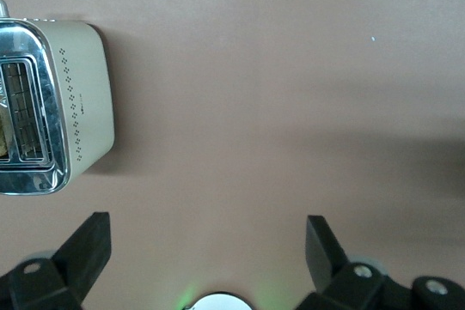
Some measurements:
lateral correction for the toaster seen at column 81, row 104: Left: 21.4 cm.
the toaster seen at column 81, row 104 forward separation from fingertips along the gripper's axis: 34.1 cm.
